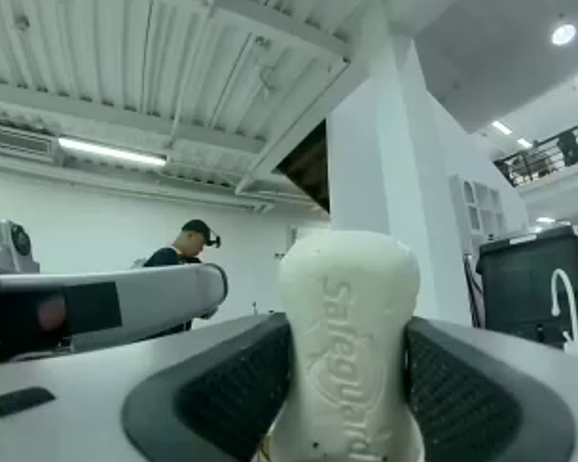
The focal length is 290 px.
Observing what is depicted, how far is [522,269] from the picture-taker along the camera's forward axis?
3.569ft

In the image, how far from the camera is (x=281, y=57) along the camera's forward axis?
193.7cm

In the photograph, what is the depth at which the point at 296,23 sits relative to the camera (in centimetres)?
156.3

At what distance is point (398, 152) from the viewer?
3.930 feet

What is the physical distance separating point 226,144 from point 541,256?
9.564ft

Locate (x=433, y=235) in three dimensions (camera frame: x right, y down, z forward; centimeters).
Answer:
(57.3, 3.2, 105.9)

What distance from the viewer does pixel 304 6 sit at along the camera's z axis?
1474 mm

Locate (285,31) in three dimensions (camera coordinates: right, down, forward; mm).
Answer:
(-66, -1228, 1524)

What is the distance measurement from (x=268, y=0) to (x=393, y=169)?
4.320 feet

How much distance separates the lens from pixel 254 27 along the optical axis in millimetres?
1498

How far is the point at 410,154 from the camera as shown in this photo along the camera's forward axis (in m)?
1.132

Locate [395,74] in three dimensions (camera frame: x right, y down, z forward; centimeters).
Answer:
(51.7, -78.2, 122.6)

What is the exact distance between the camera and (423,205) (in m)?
1.072

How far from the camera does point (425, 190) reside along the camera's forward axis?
1095 mm
